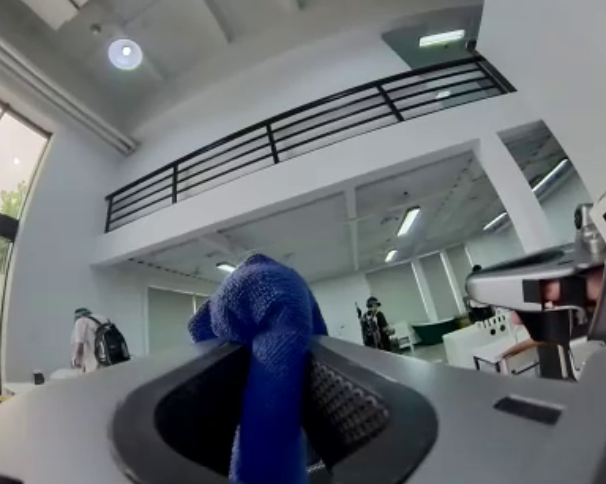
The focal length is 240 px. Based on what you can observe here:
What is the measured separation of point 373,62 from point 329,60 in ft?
2.309

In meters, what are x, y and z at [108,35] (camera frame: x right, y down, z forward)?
(-3.328, -3.638, 2.450)

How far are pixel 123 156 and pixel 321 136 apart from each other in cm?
408.7

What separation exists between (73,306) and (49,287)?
46.1cm

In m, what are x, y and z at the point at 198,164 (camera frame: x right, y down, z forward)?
(-1.494, -1.107, 3.106)

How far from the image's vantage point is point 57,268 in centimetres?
240.8

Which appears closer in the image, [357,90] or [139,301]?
[357,90]

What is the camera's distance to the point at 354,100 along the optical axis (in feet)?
9.463

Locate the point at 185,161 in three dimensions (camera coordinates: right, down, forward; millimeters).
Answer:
(-1773, -1219, 3228)

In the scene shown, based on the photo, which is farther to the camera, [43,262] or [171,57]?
[171,57]

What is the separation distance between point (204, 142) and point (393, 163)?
9.144 feet

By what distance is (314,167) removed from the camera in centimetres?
248.2

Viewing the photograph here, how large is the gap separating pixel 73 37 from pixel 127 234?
388.3 cm

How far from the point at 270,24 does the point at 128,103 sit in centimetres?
351.8

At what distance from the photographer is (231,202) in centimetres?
261.4

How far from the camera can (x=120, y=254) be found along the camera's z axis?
112.34 inches

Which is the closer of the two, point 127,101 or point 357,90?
point 357,90

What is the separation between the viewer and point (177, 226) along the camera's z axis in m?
2.712

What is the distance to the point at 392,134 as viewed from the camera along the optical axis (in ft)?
7.778

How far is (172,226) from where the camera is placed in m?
2.731

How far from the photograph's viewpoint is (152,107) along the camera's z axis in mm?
3738
